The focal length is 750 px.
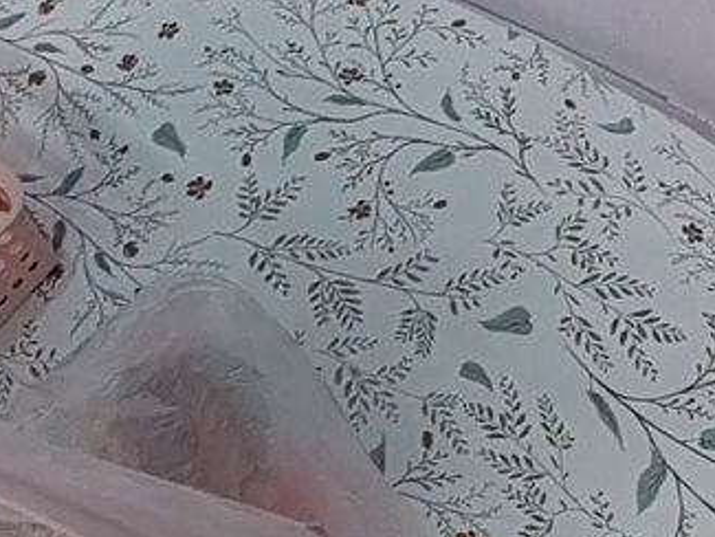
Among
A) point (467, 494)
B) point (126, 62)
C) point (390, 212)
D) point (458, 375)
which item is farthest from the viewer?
point (126, 62)

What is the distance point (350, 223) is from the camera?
472 millimetres

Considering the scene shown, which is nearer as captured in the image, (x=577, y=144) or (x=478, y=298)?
(x=478, y=298)

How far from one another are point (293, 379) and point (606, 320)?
0.192 metres

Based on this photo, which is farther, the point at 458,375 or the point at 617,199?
the point at 617,199

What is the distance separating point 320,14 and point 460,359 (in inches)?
10.91

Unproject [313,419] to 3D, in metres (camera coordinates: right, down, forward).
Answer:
(-0.025, 0.085, 0.418)

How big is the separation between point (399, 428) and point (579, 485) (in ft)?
0.360

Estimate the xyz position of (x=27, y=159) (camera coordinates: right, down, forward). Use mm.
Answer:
(-236, -76, 496)

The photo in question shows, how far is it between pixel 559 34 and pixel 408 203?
186mm

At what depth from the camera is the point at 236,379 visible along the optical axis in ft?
1.401

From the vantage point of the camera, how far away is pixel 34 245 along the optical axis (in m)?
0.425

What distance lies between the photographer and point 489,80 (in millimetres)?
512

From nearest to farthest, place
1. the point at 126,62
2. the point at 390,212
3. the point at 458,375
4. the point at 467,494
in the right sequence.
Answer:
the point at 467,494, the point at 458,375, the point at 390,212, the point at 126,62

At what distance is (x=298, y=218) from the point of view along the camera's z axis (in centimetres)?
47.3

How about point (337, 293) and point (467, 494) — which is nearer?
point (467, 494)

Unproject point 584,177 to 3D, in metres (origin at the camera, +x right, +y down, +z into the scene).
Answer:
(0.151, -0.060, 0.481)

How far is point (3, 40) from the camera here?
21.25 inches

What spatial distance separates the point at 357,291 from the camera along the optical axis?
454 millimetres

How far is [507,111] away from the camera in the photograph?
1.645 feet

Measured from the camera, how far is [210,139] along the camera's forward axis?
49.8 cm

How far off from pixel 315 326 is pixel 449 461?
0.112 m

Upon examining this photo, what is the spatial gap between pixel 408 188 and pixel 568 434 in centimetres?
18.5
